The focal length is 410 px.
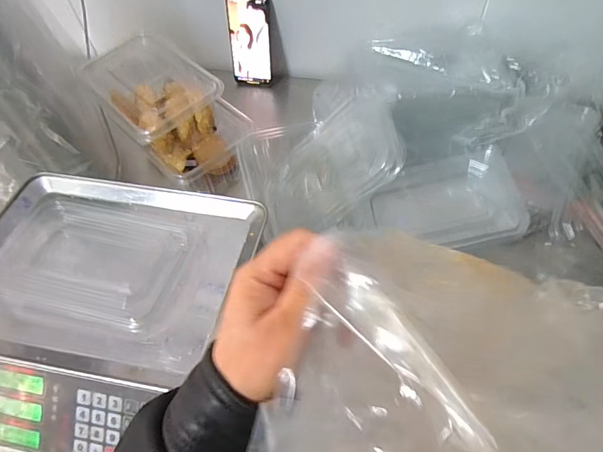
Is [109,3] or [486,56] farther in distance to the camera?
[109,3]

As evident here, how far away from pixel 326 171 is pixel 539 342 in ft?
1.29

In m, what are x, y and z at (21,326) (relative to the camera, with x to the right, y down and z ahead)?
(-0.293, 0.106, 0.437)

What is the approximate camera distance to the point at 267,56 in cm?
81.3

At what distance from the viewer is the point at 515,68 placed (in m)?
0.60

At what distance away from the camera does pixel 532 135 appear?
584 mm

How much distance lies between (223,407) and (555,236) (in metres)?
0.50

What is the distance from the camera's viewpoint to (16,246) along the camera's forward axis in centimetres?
50.4

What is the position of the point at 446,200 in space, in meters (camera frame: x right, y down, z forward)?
(0.218, -0.037, 0.608)

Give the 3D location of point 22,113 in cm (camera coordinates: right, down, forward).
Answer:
(-37.1, -14.9, 57.2)

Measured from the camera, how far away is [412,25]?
81.9cm

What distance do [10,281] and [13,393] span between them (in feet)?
0.40

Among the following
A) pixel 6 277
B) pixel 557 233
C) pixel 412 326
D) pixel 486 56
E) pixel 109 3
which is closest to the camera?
pixel 412 326

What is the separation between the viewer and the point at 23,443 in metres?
0.44

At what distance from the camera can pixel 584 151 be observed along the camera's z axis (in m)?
0.59

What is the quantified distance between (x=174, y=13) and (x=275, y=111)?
0.27 metres

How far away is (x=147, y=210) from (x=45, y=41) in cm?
26.7

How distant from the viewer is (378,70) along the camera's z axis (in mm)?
655

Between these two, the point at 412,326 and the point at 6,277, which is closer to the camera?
the point at 412,326

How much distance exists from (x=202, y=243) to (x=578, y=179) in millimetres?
520

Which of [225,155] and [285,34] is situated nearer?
[225,155]

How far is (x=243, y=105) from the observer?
88.8cm

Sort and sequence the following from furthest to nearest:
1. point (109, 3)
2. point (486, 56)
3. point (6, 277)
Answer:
point (109, 3) → point (486, 56) → point (6, 277)
